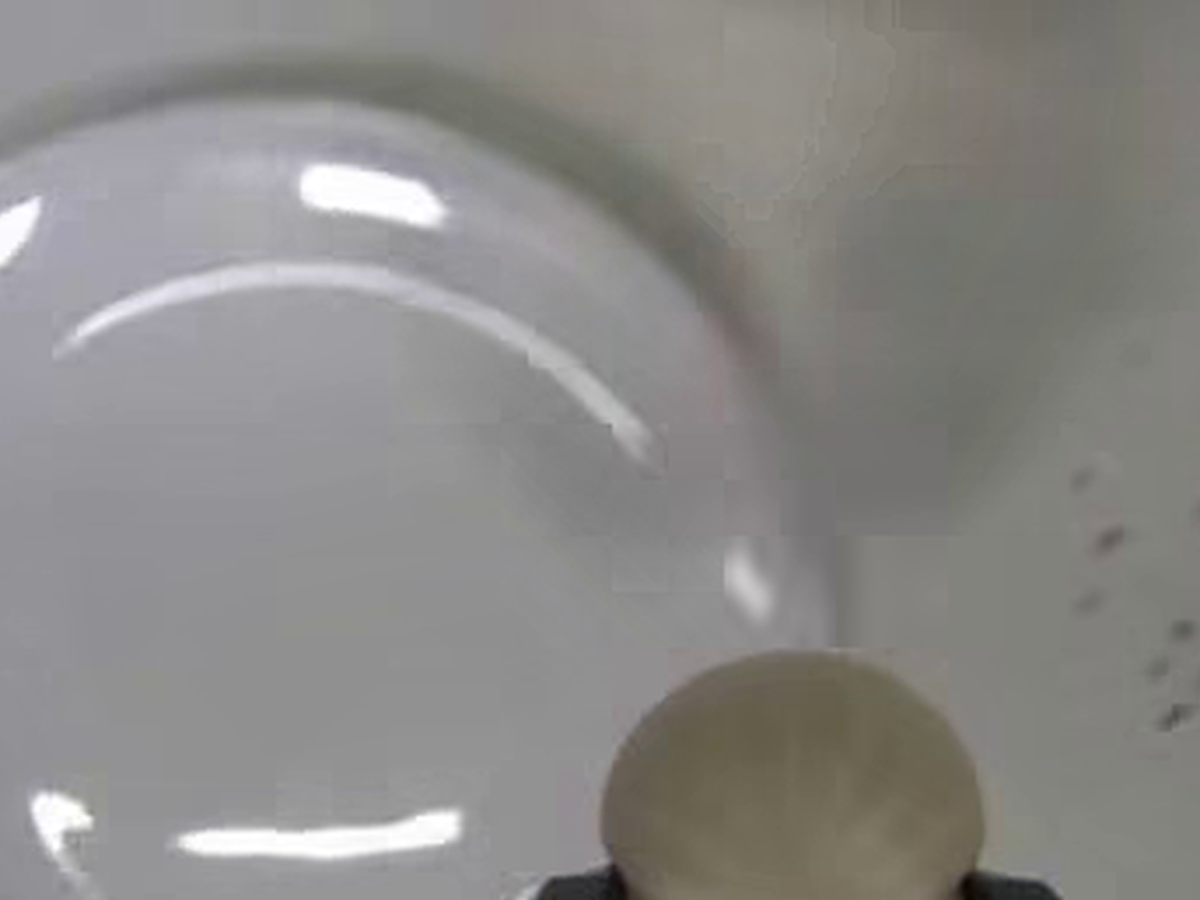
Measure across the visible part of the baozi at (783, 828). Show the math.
Physical size ≈ 7.3 cm
Endpoints: (600, 828), (984, 828)
Size in the image = 984 − 600 = 384 px
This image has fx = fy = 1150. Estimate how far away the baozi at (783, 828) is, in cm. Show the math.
Distance from the camera = focal length × physical size ÷ size in the image = 1150 × 7.3 ÷ 384 = 21.9 cm
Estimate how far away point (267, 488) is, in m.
0.35
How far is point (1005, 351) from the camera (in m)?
0.38
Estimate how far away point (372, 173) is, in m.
0.33
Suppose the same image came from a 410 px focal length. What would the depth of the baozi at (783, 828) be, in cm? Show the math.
Distance from the camera = focal length × physical size ÷ size in the image = 410 × 7.3 ÷ 384 = 7.8 cm
